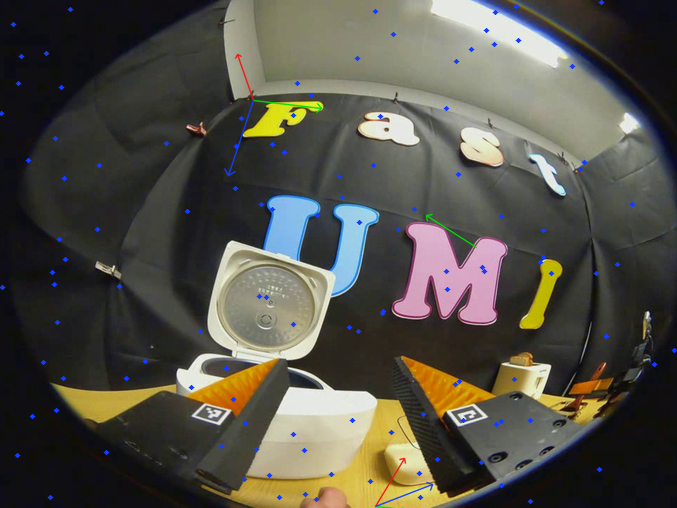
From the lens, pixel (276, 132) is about 76.2 centimeters away.
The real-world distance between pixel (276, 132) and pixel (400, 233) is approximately 66.0 centimeters.
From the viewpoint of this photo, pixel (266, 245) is 62.8 centimeters away.
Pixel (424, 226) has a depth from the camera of 61.8 centimeters.
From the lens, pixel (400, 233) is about 61.9 centimeters away.
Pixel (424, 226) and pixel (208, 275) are 67.4 centimeters apart.
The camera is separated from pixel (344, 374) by 56.3 centimeters.
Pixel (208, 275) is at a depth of 61.5 centimeters.
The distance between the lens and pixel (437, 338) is 56.3 centimeters.
